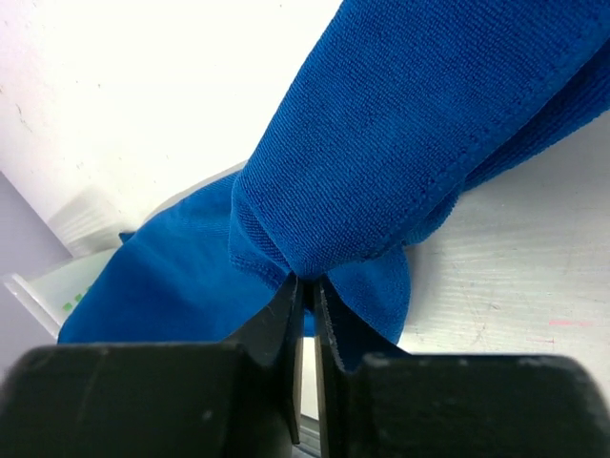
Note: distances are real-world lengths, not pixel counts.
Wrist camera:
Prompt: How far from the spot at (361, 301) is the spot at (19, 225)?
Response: The distance is about 73.7 centimeters.

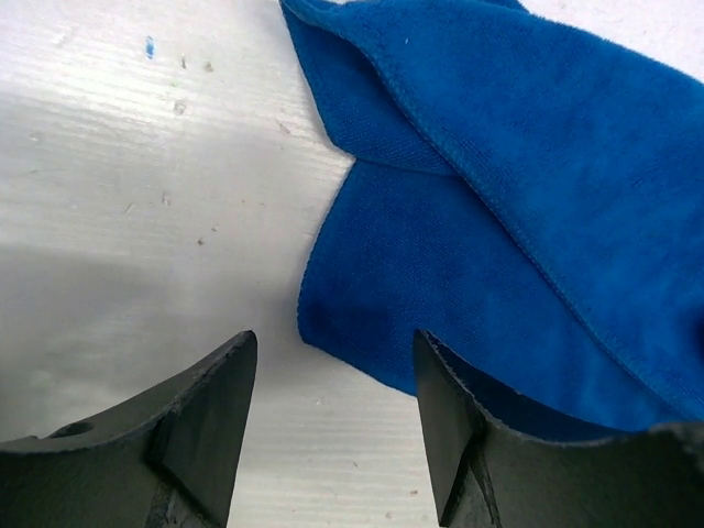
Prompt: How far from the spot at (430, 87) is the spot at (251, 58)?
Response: The distance is about 6.1 centimeters.

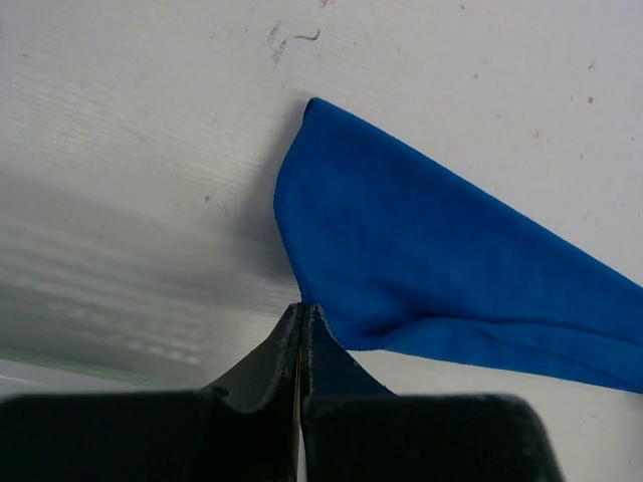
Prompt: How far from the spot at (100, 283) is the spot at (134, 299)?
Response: The distance is about 1.8 centimeters.

